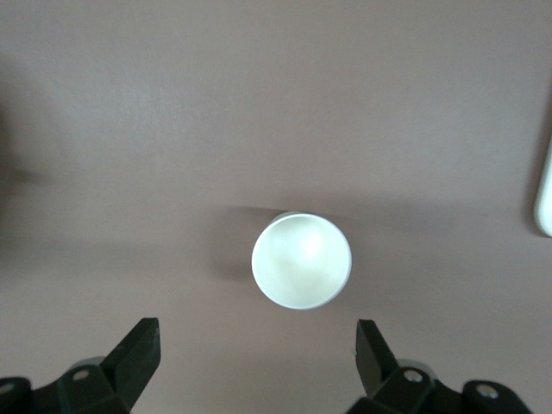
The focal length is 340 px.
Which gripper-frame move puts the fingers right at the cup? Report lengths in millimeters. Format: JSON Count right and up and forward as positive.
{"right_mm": 36, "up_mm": 6, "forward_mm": 163}
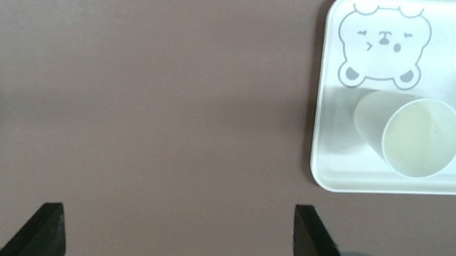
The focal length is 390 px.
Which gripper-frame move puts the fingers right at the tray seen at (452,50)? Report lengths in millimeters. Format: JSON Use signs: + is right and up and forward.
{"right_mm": 283, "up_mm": 69, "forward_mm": 268}
